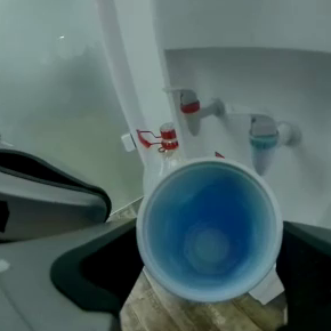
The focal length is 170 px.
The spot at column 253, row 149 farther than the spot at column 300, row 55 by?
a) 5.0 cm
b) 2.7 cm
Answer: a) 5.0 cm
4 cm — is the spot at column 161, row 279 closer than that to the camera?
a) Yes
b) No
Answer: b) No
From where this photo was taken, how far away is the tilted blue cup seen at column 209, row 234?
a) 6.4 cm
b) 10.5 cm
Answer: b) 10.5 cm
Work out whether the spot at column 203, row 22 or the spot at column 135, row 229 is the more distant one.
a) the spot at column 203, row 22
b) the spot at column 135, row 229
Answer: a) the spot at column 203, row 22
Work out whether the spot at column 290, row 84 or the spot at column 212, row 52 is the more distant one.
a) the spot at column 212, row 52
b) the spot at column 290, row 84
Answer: a) the spot at column 212, row 52
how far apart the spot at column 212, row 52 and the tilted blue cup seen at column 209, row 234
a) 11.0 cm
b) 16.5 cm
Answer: b) 16.5 cm
